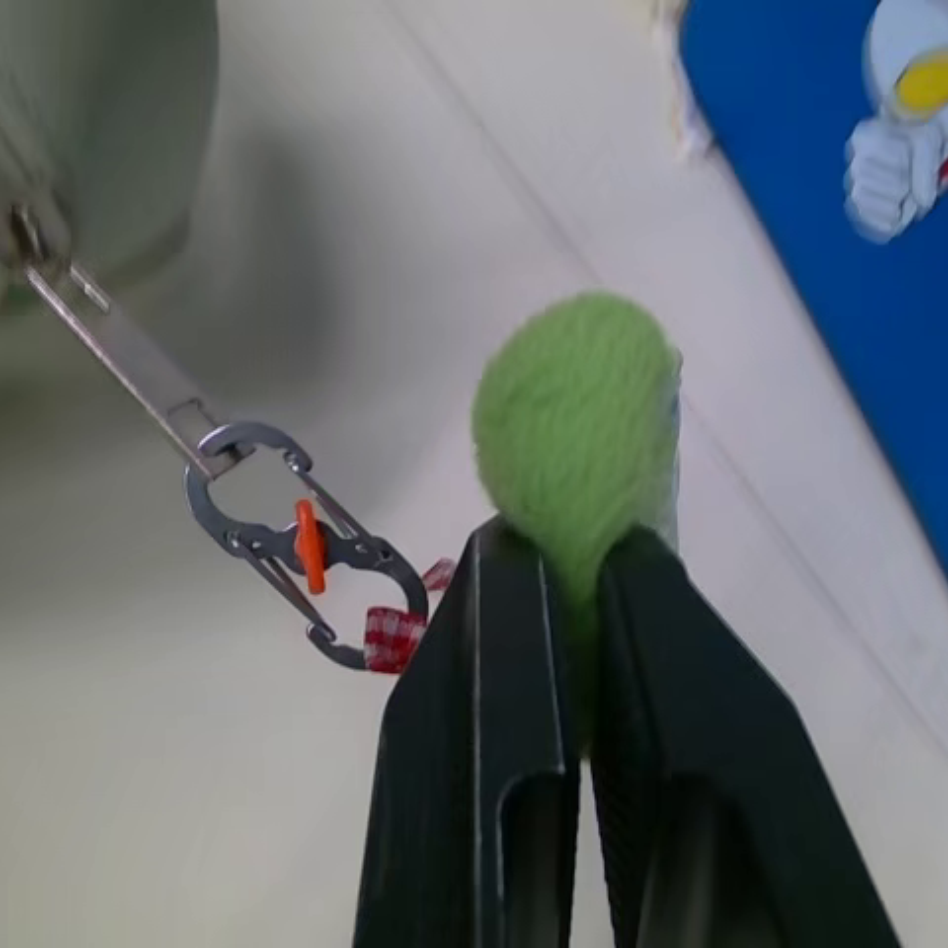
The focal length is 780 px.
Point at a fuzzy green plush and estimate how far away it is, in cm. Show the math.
Location: (575, 405)
Edges: (568, 650), (578, 296)
Size in pixels = sqrt((578 - 568)**2 + (650 - 296)**2) = 354 px
Actual size ~ 3.9 cm
Depth = focal length * actual size / size in pixels = 780 * 3.9 / 354 = 8.6 cm
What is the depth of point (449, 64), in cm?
31.6
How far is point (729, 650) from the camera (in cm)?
6.8
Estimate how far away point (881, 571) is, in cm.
31.3
